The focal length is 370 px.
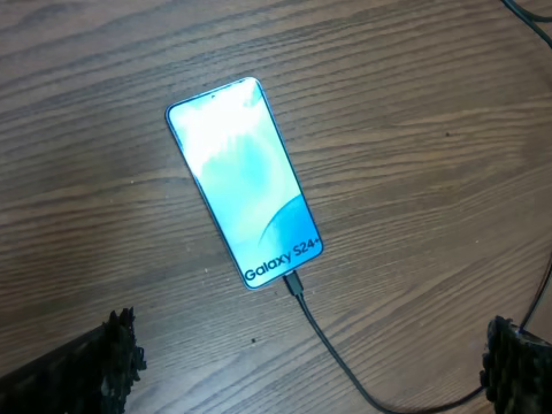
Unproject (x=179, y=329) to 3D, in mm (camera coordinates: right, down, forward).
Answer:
(-76, 98, 308)

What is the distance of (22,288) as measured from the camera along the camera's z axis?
274 millimetres

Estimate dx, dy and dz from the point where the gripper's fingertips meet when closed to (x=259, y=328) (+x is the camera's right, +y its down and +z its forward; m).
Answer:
(-0.023, 0.072, 0.233)

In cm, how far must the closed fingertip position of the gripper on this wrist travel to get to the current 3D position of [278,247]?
22.0

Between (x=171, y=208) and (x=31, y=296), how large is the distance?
11.1 cm

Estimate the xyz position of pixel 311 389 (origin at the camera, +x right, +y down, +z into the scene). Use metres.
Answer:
(0.033, 0.172, 0.350)

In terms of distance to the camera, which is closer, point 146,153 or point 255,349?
point 146,153

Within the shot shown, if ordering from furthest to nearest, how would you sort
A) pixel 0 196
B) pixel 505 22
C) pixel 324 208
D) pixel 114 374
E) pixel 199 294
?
pixel 505 22, pixel 324 208, pixel 199 294, pixel 0 196, pixel 114 374

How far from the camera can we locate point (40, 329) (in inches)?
11.03

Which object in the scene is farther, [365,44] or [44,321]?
[365,44]

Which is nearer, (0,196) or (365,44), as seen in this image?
(0,196)

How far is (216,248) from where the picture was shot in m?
0.309

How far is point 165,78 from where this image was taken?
0.930ft

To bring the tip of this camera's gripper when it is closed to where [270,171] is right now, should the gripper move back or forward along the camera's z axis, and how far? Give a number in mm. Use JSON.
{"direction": "forward", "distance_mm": 210}

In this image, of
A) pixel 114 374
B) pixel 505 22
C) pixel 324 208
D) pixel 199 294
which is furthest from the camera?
pixel 505 22

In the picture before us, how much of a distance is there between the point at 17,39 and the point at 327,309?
30.8 centimetres

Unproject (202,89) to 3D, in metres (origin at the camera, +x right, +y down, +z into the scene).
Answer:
(-0.055, -0.090, 0.291)

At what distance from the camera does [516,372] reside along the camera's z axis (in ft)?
0.254

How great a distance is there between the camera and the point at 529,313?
42.8 cm

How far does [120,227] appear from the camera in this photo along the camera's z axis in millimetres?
287

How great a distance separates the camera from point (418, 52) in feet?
1.119

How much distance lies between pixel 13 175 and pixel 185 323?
0.524 ft

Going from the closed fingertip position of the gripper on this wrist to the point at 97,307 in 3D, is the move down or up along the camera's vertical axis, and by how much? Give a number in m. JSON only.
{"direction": "down", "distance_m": 0.040}

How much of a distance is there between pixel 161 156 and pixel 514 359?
262mm

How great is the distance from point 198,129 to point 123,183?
0.067 meters

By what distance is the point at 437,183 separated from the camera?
1.195 feet

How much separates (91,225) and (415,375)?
34.3 cm
